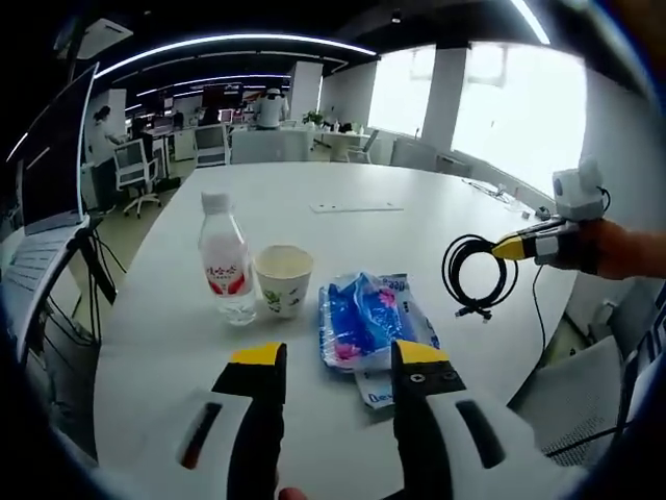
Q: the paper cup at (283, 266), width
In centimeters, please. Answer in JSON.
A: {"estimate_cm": 6}
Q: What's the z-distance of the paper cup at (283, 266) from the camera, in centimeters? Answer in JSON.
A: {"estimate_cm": 28}
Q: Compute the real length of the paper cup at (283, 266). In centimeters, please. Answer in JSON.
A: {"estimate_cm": 9}
